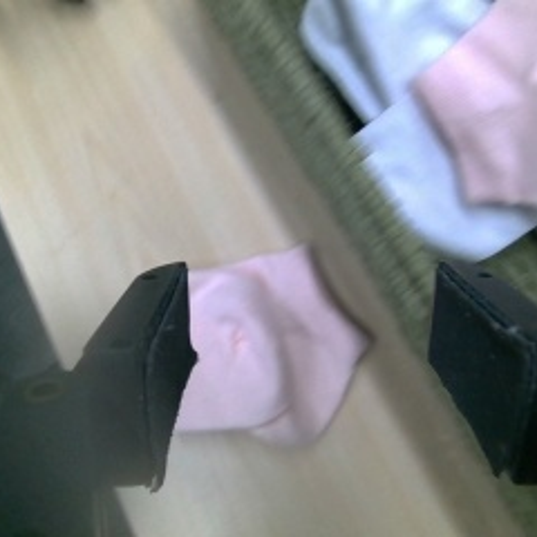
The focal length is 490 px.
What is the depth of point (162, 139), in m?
0.277
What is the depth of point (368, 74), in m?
0.225
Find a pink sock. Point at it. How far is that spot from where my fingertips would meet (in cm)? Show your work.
Where the fingertips would meet: at (306, 296), depth: about 11.2 cm
Pink sock: at (265, 341), depth: about 25.2 cm
Forward = object depth - fingertip depth = 25.2 - 11.2 = 14.0 cm
Right of the fingertips: about -1.0 cm
Down from the fingertips: about 3.1 cm
Distance = sqrt(forward^2 + right^2 + down^2) = sqrt(14.0^2 + (-1.0)^2 + 3.1^2) = 14.4 cm
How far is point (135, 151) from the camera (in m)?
0.279
